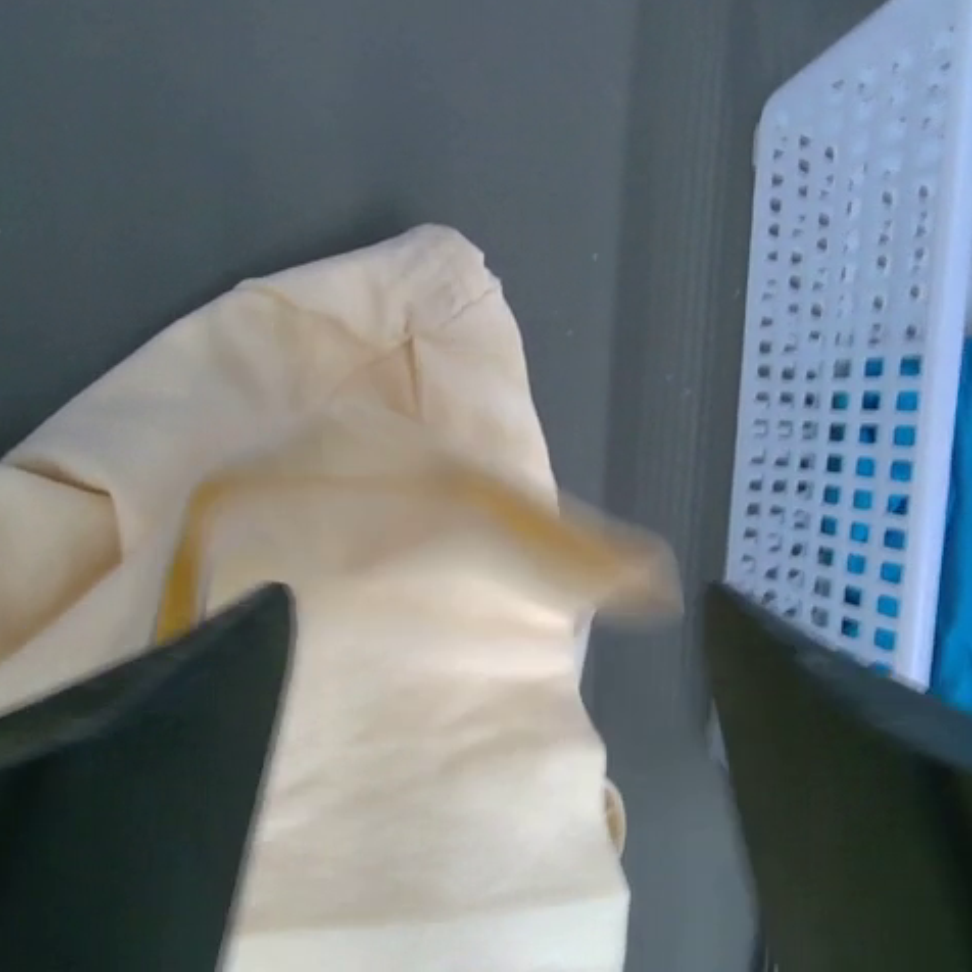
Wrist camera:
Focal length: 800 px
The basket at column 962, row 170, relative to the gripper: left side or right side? right
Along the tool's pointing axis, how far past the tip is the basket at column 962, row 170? 13.0cm
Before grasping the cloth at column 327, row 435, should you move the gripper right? no
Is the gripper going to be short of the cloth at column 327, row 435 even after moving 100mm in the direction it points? no
